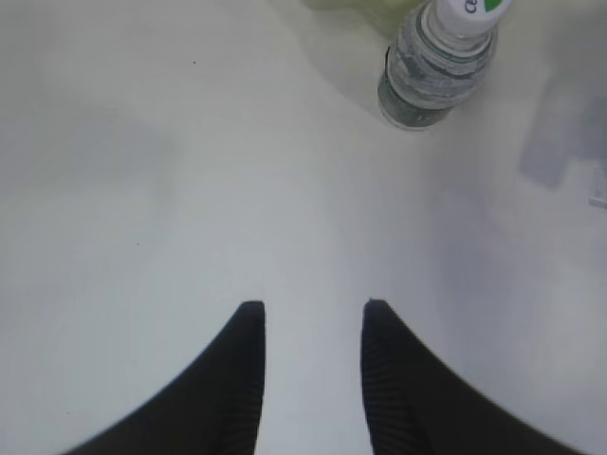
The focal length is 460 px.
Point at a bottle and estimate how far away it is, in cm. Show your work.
Pixel: (441, 52)
Opposite edges: (394, 42), (484, 73)
Apparent size = √((484 − 394)² + (73 − 42)²) = 95 px
Physical size ≈ 5.6 cm
Distance = focal length × physical size / apparent size = 460 × 5.6 / 95 = 27.1 cm
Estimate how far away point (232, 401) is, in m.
0.078
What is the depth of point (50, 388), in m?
0.407
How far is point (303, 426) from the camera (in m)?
0.387
